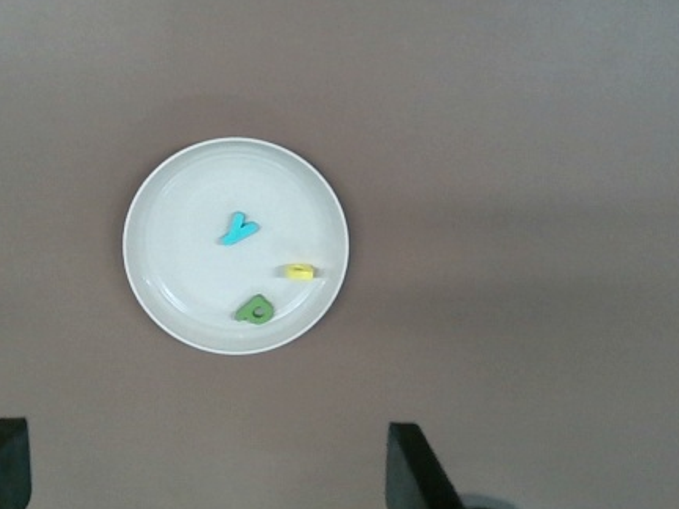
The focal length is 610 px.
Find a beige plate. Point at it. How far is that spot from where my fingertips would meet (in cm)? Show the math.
Where the fingertips would meet: at (213, 435), depth: about 16.4 cm
Beige plate: at (179, 212), depth: about 54.6 cm
Ahead = object depth - fingertip depth = 54.6 - 16.4 = 38.2 cm
Right of the fingertips: about -5.5 cm
Down from the fingertips: about -6.1 cm
Straight-line distance = sqrt(ahead^2 + right^2 + down^2) = sqrt(38.2^2 + (-5.5)^2 + (-6.1)^2) = 39.1 cm
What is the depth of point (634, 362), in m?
0.59
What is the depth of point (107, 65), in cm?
52.4
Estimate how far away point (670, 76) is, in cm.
52.7
